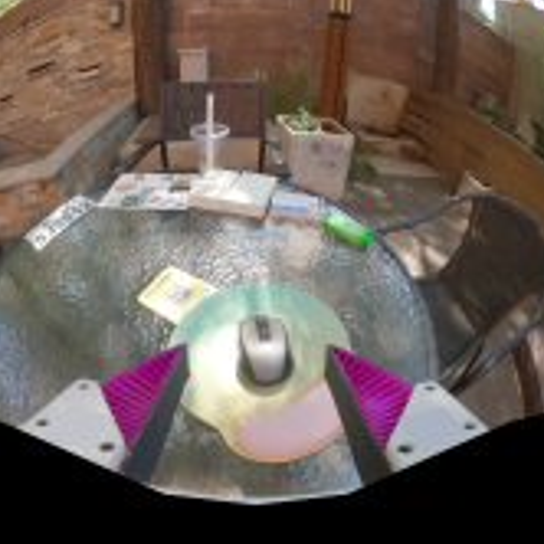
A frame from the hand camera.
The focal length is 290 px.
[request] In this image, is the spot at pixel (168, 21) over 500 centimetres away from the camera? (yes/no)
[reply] No.
